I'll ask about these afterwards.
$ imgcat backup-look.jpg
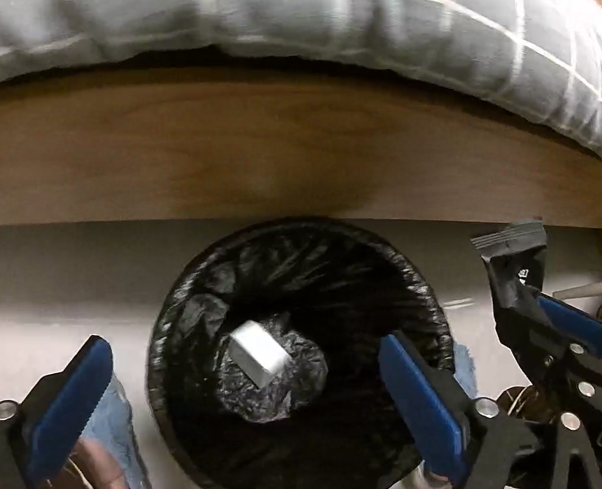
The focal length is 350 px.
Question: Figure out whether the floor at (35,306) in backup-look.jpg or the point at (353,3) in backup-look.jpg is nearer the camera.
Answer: point at (353,3) in backup-look.jpg

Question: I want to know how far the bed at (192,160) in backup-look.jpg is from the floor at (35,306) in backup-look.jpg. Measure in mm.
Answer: 456

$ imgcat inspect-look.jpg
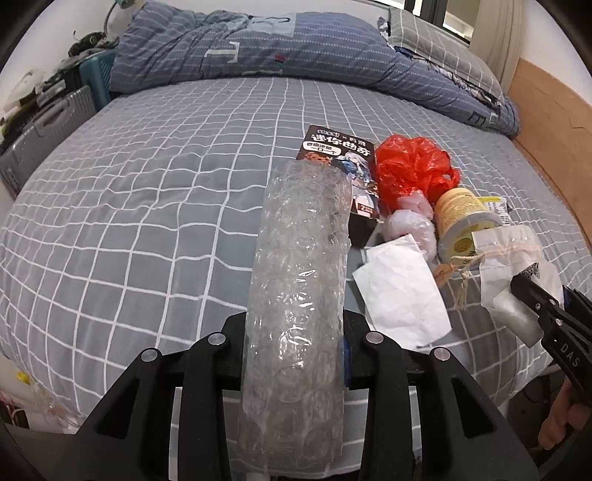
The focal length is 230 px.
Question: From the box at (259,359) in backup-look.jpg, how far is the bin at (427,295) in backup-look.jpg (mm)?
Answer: 236

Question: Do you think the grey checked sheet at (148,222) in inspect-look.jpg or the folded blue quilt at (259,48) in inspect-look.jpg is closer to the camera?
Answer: grey checked sheet

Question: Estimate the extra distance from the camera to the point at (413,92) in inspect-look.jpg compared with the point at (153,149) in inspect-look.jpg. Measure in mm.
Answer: 332

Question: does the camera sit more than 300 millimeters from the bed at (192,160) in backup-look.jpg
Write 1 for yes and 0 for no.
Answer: 0

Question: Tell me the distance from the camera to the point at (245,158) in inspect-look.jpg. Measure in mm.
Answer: 297

